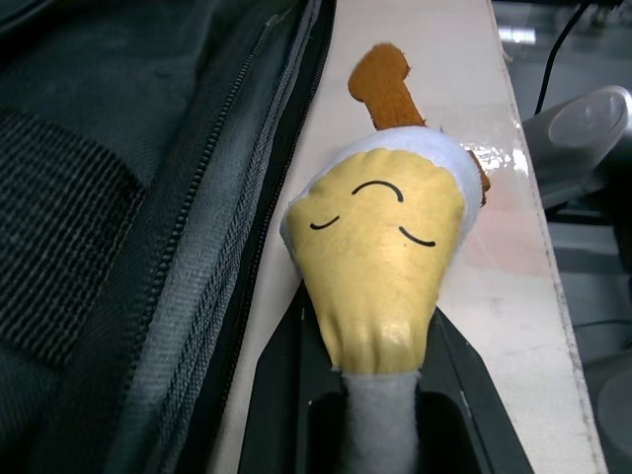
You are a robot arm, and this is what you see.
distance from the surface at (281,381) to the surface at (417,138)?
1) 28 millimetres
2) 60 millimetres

2

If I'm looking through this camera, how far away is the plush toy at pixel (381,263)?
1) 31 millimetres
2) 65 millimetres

2

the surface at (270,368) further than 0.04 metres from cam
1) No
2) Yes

2

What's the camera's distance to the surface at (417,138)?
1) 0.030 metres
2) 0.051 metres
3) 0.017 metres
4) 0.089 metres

4

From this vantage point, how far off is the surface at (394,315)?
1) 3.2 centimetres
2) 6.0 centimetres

2

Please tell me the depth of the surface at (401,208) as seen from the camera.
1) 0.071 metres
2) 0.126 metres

1

